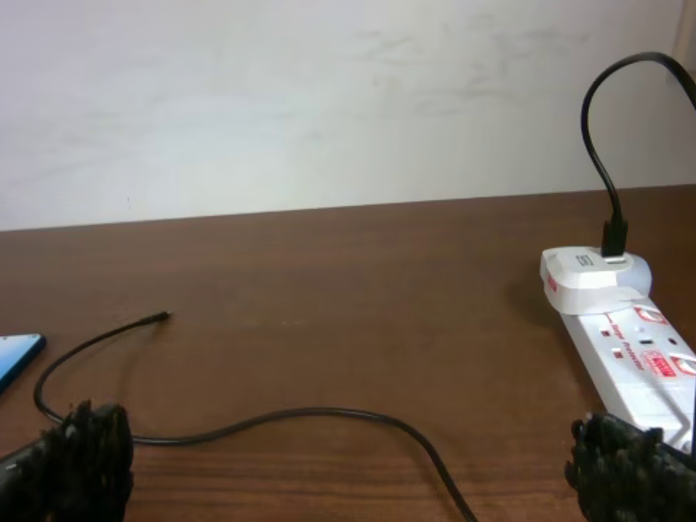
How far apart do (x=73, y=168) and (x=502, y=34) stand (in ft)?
1.83

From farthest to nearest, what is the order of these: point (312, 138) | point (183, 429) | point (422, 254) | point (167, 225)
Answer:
point (167, 225)
point (312, 138)
point (422, 254)
point (183, 429)

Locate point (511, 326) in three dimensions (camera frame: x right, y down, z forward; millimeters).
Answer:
(133, 54, 378)

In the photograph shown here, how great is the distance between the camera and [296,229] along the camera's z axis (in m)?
0.58

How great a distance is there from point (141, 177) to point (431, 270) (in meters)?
0.41

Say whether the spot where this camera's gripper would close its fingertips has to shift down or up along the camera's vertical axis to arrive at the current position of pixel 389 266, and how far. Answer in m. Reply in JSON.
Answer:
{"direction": "up", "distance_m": 0.029}

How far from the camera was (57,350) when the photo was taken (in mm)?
416

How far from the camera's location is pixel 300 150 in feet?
1.95

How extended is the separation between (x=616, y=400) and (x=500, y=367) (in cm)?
7.9

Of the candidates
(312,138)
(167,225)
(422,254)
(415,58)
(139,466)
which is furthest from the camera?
(167,225)

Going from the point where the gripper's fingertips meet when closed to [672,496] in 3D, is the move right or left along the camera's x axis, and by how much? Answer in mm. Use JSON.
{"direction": "right", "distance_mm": 45}

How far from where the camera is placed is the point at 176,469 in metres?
0.29

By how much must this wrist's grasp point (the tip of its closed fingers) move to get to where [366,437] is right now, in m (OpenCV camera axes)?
(0.010, 0.078, 0.206)

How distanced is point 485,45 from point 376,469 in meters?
0.46

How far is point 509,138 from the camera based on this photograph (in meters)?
0.57

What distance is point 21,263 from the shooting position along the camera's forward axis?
578mm

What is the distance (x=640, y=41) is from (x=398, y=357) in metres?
0.45

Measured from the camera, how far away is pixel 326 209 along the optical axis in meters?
0.62

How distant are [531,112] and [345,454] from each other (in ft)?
1.49

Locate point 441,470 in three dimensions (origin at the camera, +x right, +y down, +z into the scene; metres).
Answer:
(0.055, 0.122, 0.272)

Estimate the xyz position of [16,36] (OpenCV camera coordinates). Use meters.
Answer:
(-0.381, -0.258, 0.546)

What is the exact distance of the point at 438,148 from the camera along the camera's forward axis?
583 millimetres

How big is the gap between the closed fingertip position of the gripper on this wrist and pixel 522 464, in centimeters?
21.9

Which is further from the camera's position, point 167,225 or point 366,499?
point 167,225

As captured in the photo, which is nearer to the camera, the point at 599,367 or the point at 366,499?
the point at 366,499

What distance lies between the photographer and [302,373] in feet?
1.18
